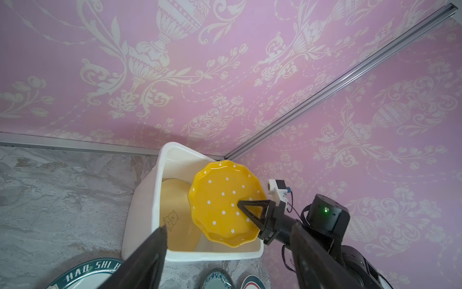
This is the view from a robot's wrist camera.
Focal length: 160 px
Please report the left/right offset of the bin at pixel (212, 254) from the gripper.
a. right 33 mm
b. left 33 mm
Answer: b
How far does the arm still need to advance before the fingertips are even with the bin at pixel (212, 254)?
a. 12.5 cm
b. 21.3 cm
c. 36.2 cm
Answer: a
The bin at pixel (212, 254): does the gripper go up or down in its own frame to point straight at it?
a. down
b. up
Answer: a
